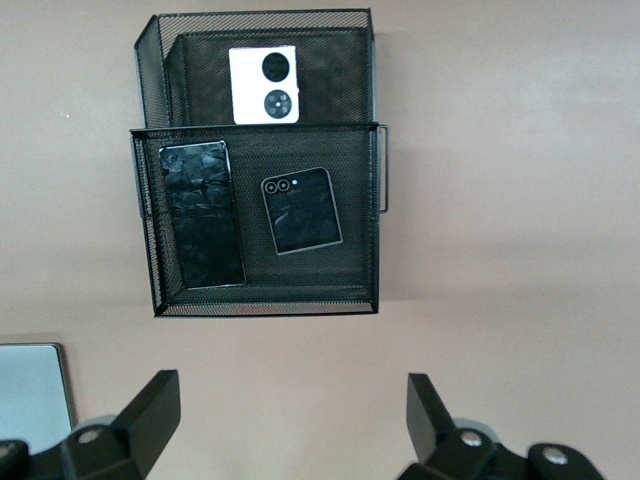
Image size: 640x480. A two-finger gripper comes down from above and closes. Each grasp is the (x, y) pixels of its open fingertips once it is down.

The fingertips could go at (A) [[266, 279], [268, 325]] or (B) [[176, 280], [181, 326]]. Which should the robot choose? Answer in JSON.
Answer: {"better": "A", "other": "off_balance"}

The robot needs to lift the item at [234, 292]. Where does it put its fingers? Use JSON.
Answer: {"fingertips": [[211, 110], [242, 182]]}

